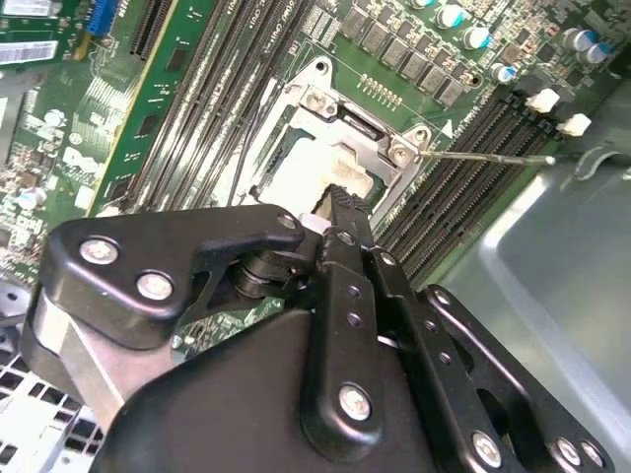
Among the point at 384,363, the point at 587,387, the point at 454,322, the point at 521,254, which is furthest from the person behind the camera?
the point at 521,254

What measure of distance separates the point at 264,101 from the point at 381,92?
0.172 ft

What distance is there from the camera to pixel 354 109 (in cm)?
17.4

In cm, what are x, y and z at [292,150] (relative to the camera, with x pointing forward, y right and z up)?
(18.0, -1.0, 3.9)

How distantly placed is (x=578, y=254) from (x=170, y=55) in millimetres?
181

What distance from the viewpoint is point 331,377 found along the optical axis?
0.06 metres

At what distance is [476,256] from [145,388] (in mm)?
190

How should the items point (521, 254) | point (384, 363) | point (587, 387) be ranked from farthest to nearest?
point (521, 254), point (587, 387), point (384, 363)

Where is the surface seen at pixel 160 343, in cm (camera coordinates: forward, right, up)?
(6.9, -2.7, -1.9)

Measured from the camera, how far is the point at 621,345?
0.427 feet

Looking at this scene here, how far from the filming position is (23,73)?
0.14m

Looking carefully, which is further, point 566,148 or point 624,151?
point 566,148

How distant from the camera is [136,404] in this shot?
0.05 metres

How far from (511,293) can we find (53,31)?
0.690ft

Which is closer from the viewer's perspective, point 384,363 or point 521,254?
point 384,363

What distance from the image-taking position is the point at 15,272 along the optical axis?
0.715ft

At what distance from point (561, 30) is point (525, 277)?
0.11 metres

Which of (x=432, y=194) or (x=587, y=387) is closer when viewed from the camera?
(x=587, y=387)

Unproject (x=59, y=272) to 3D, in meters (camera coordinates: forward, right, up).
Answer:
(0.063, -0.041, -0.006)

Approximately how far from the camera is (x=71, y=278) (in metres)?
0.06

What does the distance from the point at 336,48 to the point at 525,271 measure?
131 millimetres

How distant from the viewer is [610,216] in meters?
0.16

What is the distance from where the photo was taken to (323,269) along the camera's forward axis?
0.327ft
